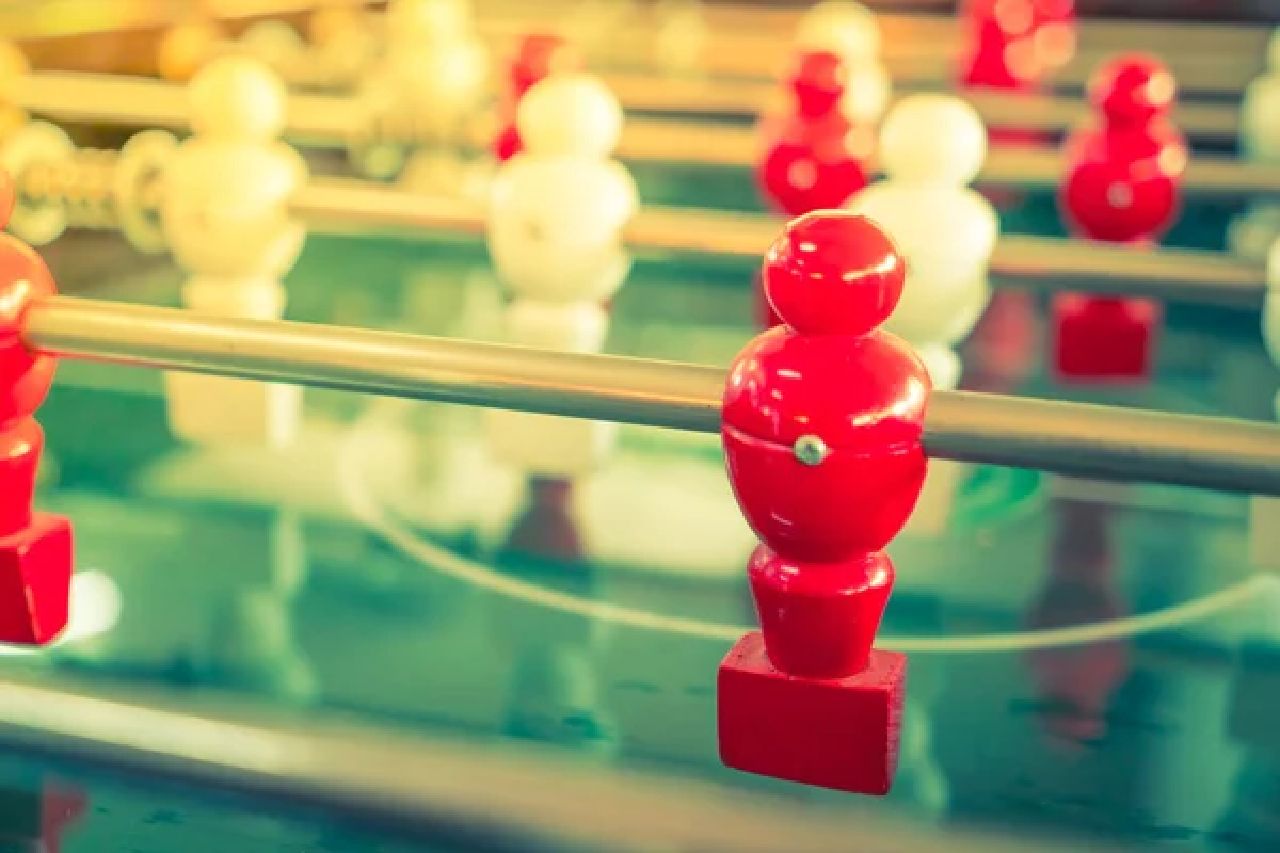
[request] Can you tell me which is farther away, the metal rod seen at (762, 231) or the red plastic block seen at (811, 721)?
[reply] metal rod
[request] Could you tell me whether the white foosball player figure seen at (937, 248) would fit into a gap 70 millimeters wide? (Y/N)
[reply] Y
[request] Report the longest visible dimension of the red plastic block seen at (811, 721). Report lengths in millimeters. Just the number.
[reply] 35
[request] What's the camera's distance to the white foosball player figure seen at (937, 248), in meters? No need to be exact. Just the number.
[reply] 0.63
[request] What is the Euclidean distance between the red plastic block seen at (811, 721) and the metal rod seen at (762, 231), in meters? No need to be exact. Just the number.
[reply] 0.19
